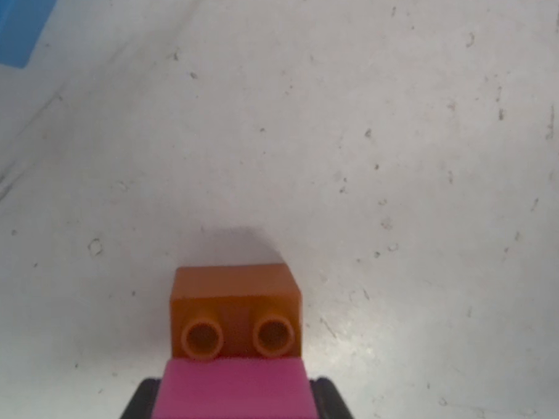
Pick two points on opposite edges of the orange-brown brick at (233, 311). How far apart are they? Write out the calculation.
Actual size ≈ 3.0 cm
Endpoints: (169, 314), (301, 309)
Size in the image = sqrt((301 - 169)^2 + (314 - 309)^2) = 132 px
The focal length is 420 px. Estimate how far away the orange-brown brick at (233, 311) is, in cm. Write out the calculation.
Distance from the camera = focal length * actual size / size in the image = 420 * 3.0 / 132 = 9.5 cm
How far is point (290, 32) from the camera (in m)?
0.11
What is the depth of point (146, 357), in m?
0.12
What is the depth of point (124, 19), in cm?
10.7
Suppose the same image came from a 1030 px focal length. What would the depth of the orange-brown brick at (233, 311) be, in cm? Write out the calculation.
Distance from the camera = focal length * actual size / size in the image = 1030 * 3.0 / 132 = 23.4 cm
